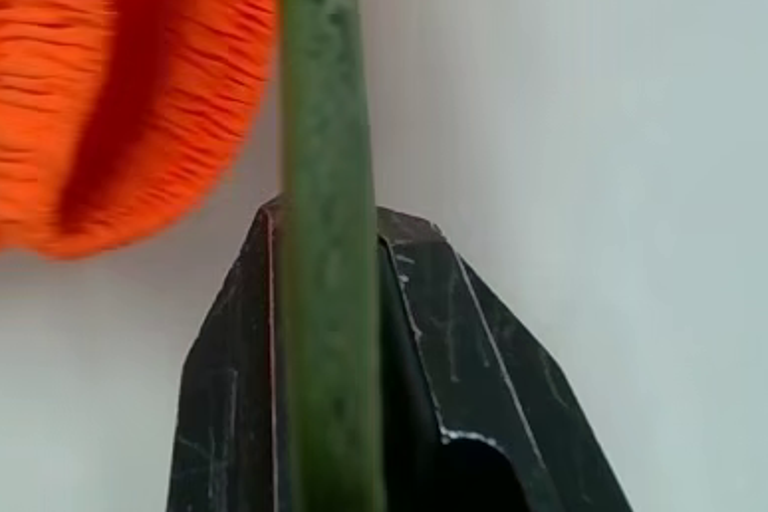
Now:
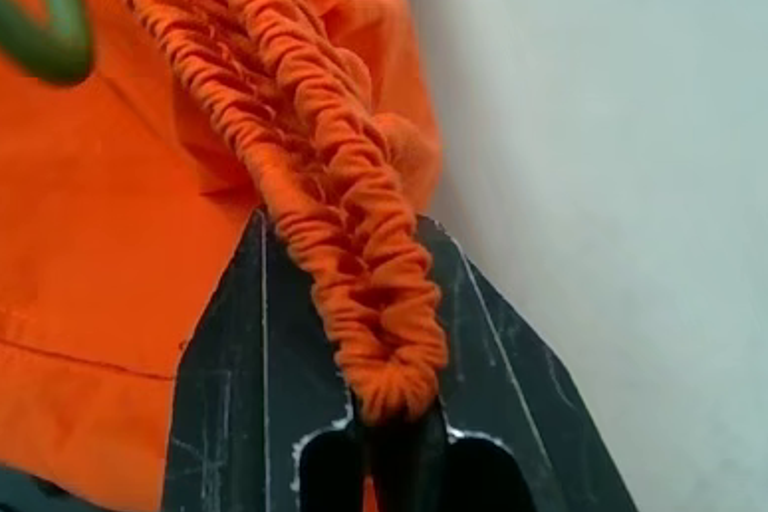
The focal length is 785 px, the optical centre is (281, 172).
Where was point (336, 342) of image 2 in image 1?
moved
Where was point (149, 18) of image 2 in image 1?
moved
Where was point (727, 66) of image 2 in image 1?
hidden
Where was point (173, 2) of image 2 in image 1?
moved
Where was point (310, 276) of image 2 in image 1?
moved
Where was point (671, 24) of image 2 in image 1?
hidden
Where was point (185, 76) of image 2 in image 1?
moved
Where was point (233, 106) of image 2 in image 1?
moved
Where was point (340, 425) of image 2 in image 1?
on the gripper
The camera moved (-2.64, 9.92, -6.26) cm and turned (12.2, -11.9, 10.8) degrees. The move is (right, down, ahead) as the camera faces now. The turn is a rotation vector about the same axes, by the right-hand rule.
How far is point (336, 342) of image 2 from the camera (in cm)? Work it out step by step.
Match in image 1: it moved, so can't triangulate
Depth by eye ≈ 6.5 cm
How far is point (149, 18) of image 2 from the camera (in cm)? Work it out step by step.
Match in image 1: it moved, so can't triangulate
Depth by eye ≈ 8.1 cm
